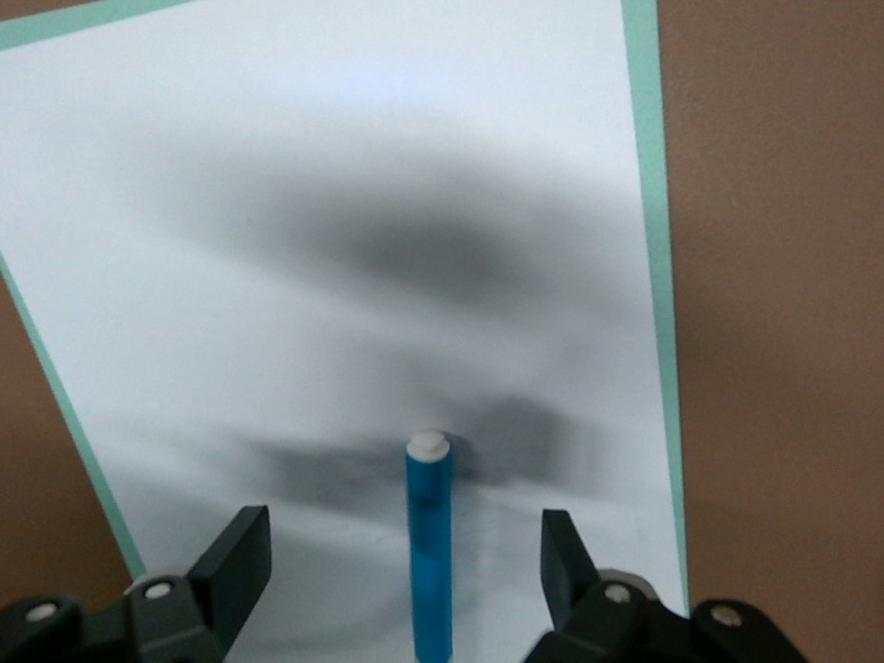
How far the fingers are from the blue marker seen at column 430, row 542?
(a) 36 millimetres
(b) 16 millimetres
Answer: a
